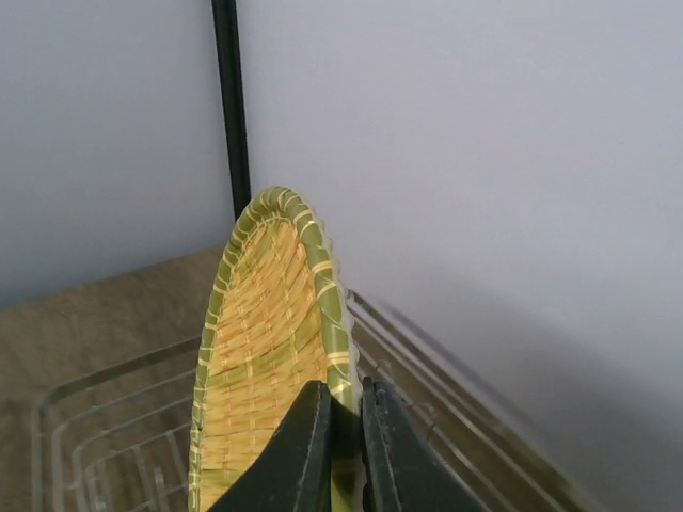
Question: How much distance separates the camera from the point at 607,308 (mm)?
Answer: 306 millimeters or so.

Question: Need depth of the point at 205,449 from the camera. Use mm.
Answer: It's 206 millimeters away.

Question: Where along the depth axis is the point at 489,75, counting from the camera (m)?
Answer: Somewhere near 0.328 meters.

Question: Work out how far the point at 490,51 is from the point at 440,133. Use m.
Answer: Best guess: 0.083 meters.

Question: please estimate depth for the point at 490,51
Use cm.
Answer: Depth: 32.1 centimeters.

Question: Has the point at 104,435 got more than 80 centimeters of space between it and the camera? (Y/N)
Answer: N

